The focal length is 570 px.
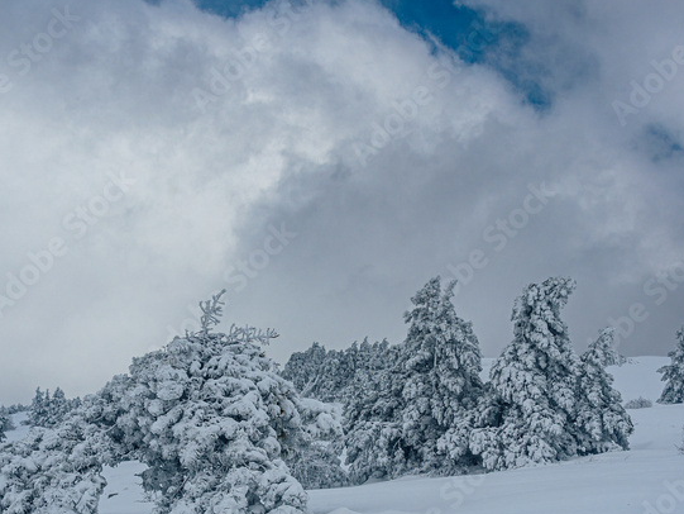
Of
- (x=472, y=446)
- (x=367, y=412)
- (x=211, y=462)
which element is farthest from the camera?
(x=367, y=412)

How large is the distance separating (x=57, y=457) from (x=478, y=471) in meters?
18.2

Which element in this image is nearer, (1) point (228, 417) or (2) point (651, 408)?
(1) point (228, 417)

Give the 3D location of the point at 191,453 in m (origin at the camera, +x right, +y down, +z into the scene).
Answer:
(-3.94, 5.14, 14.62)

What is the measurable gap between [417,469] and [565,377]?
8.52 metres

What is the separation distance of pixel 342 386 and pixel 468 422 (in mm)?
33907

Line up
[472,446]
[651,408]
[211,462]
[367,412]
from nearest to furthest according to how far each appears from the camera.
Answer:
[211,462] → [472,446] → [367,412] → [651,408]

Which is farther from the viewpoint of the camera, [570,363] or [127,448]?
[570,363]

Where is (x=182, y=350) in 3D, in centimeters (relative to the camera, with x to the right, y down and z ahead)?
(-471, 276, 1674)

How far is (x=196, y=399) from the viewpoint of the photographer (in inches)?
625

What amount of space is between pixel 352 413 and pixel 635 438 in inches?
578

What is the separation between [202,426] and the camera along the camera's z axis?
1516 centimetres

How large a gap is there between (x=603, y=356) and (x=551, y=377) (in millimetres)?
2760

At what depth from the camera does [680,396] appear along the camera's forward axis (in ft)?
168

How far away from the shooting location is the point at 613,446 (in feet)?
83.0

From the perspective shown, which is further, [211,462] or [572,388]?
[572,388]

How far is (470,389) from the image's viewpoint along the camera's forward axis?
28.0 meters

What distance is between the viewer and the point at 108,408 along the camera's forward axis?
54.6 ft

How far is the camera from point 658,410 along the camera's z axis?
36220mm

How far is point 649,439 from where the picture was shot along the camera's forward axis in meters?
27.7

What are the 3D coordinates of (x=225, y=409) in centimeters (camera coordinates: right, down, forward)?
(-318, 417, 1537)

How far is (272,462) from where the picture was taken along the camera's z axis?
1484 cm

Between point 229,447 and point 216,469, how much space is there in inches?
35.6
